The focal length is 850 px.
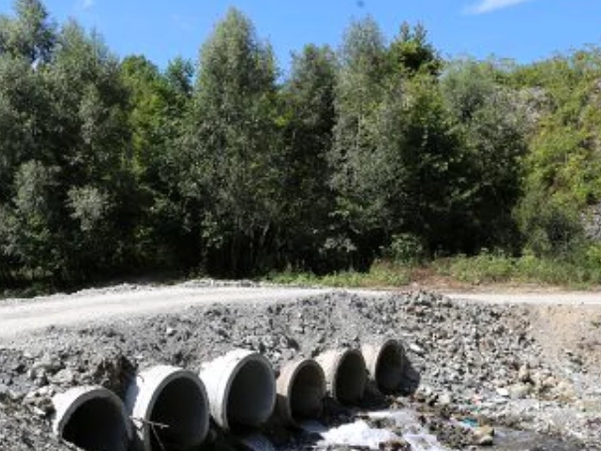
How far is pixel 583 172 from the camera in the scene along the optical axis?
3166cm

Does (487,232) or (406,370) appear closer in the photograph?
(406,370)

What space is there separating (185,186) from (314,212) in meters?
4.72

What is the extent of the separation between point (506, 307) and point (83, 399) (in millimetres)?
12403

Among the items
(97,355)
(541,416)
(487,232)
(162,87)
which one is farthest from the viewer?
(162,87)

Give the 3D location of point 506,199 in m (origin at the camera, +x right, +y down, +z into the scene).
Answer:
(7.06, -0.91, 30.40)

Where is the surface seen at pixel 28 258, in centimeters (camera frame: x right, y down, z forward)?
(-991, 121, 3020)

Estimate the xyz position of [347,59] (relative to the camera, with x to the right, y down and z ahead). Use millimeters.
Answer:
(1664, -6059, 31379)

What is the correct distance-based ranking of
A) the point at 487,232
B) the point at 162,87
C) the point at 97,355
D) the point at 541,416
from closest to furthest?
the point at 97,355
the point at 541,416
the point at 487,232
the point at 162,87

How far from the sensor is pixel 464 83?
31580 mm

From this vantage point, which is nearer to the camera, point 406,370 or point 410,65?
point 406,370

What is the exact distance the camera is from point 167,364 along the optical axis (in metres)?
12.5

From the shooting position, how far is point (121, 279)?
104ft

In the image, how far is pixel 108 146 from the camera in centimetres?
3099

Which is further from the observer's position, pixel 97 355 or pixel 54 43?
pixel 54 43

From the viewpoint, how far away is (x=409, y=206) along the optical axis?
28.8 metres

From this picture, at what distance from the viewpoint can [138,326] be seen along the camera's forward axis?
43.9 feet

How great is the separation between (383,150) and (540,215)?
18.0ft

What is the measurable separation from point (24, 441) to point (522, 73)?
3355 centimetres

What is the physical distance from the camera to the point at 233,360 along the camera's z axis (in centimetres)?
1247

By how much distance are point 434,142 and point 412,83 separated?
14.0ft

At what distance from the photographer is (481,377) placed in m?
17.0

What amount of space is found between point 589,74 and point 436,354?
72.4 ft
